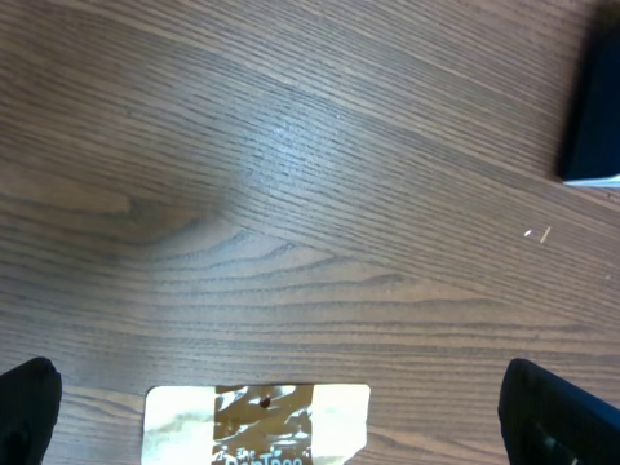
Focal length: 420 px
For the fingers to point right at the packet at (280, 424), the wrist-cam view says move down.
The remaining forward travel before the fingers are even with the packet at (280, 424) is 14 centimeters.
